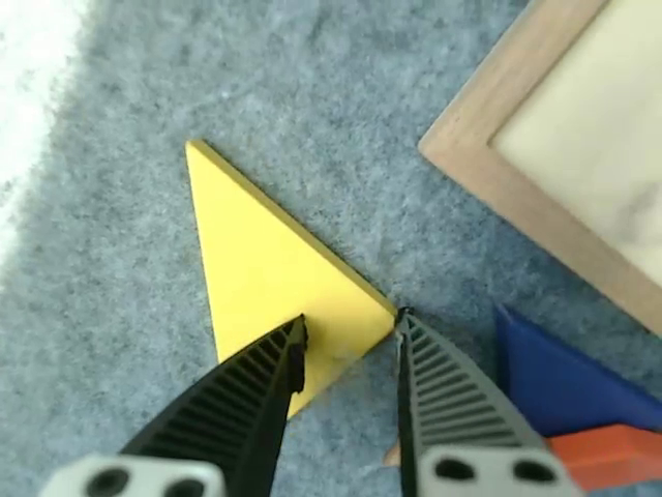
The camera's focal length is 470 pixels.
[request] What's the camera depth reading for the surface at [150, 206]?
Options: 17.3 cm | 10.6 cm
[reply] 10.6 cm
[request] What's the camera depth reading for the yellow triangle seen at [265, 265]?
Options: 6.0 cm | 11.1 cm
[reply] 11.1 cm
[request] How far are the surface at [216, 434] and the yellow triangle seen at [265, 265] from each other?
Options: 3.9 cm | 25.0 cm | 13.5 cm | 7.3 cm
[reply] 3.9 cm
